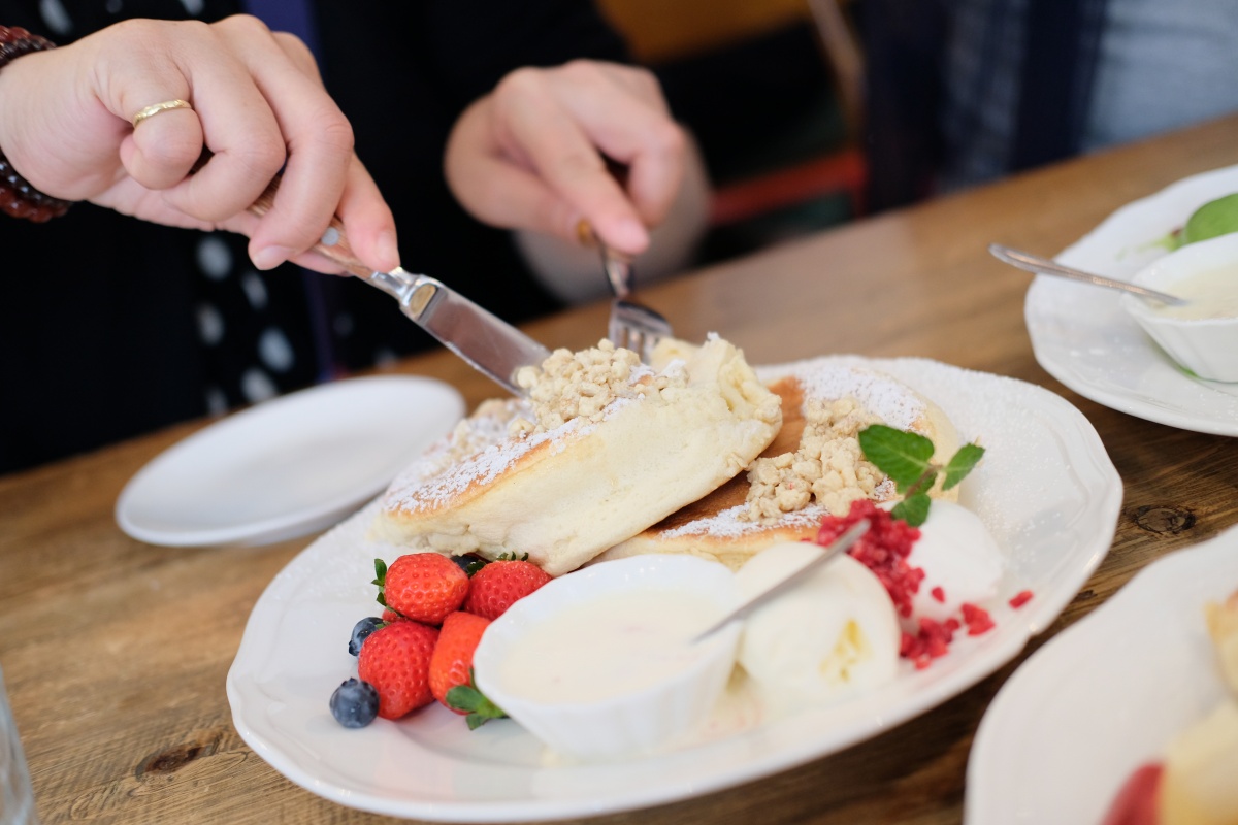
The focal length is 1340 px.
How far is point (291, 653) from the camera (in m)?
0.446
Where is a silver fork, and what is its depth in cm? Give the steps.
Location: (626, 310)
Edges: (590, 230), (649, 360)
Span in the image = √((649 − 590)² + (360 − 230)²) = 143 px
Actual span ≈ 6.5 cm
Distance = focal length × actual span / span in the image = 1340 × 6.5 / 143 = 60.9 cm
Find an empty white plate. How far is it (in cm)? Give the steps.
Location: (287, 463)
Edges: (117, 522), (460, 398)
Span in the image = √((460 − 117)² + (522 − 398)²) = 365 px
Actual span ≈ 17.3 cm
Distance = focal length × actual span / span in the image = 1340 × 17.3 / 365 = 63.5 cm
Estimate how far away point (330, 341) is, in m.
0.834
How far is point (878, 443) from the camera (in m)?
0.403
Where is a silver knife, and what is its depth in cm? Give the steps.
Location: (437, 310)
Edges: (259, 197), (539, 365)
Span in the image = √((539 − 259)² + (365 − 197)²) = 327 px
Actual span ≈ 12.5 cm
Distance = focal length × actual span / span in the image = 1340 × 12.5 / 327 = 51.2 cm
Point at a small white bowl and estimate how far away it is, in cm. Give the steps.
Location: (612, 655)
Edges: (485, 694), (738, 622)
Span in the image = √((738 − 485)² + (694 − 622)²) = 263 px
Actual span ≈ 7.3 cm
Distance = focal length × actual span / span in the image = 1340 × 7.3 / 263 = 37.2 cm
